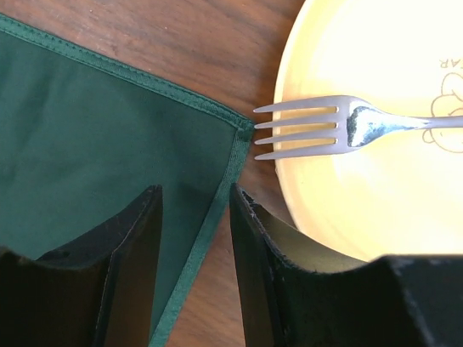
Measured against the claw, the metal fork seen at (355, 125) lies right.
The approach-axis offset between the TCP and the metal fork seen at (355, 125) is 2.4 centimeters.
The arm's lateral step to align the jaws with the yellow plate seen at (379, 45) is 8.6 centimeters right.
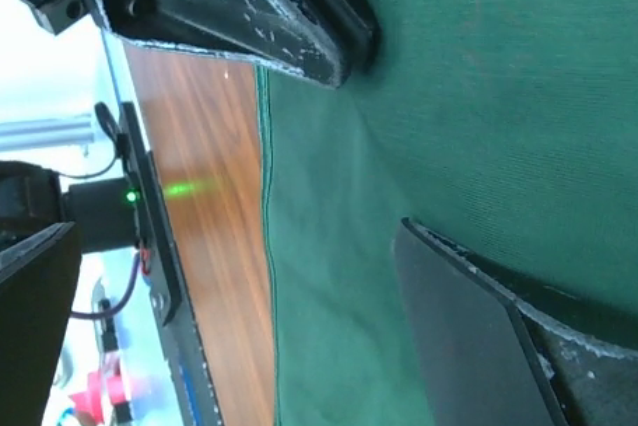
Measured against the claw, the cloth seen at (509, 72) lies right.
The approach-axis offset between the TCP and the cloth seen at (509, 72) is 0.5 centimeters.
